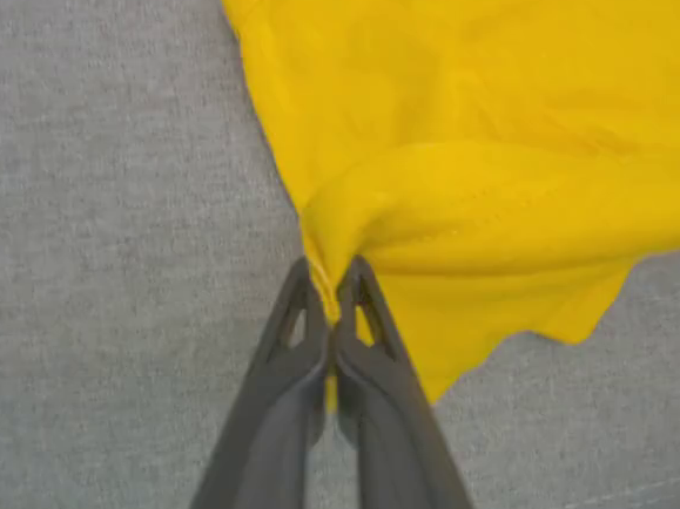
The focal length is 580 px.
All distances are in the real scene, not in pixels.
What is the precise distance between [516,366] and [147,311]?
112mm

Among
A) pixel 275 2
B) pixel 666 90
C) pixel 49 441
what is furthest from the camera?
pixel 666 90

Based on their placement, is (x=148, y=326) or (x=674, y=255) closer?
(x=148, y=326)

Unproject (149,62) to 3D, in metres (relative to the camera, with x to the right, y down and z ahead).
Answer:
(-0.057, -0.058, 0.166)

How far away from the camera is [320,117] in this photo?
16.9 cm

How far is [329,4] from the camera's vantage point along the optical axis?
176mm

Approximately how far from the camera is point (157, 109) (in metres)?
0.165

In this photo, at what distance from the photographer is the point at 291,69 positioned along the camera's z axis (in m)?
0.170

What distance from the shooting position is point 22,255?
6.10 inches

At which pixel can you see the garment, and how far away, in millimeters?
(619, 45), 194 millimeters

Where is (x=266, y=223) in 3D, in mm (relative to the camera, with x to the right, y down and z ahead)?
(-22, -9, 167)

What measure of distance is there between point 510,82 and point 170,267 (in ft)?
0.395

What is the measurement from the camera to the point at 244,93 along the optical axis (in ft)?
0.558

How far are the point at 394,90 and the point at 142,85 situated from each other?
7.6 cm

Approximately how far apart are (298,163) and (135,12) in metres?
0.069

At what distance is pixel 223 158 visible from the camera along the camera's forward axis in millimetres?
167

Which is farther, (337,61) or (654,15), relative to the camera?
(654,15)

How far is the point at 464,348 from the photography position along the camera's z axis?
16.9cm
